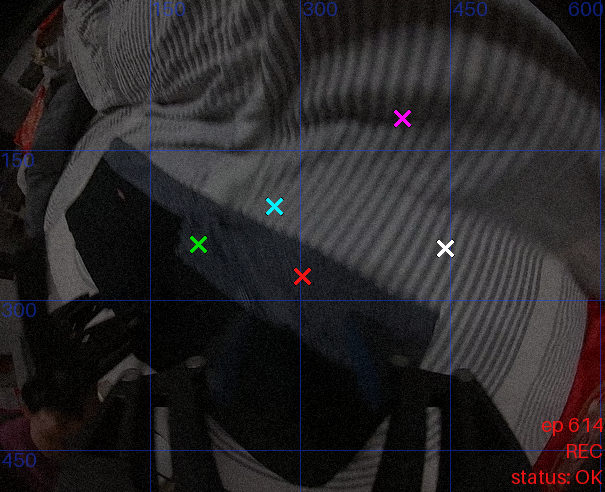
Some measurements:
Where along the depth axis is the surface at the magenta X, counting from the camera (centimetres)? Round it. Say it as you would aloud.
Sixteen centimetres
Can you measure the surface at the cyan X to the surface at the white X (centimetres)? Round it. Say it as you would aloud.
Eighteen centimetres
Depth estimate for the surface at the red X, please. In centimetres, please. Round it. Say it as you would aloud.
Nineteen centimetres
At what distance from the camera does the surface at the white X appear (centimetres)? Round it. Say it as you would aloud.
Nineteen centimetres
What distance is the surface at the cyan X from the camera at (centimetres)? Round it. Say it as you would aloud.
Twenty-five centimetres
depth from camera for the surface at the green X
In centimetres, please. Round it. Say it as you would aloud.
Twenty-two centimetres
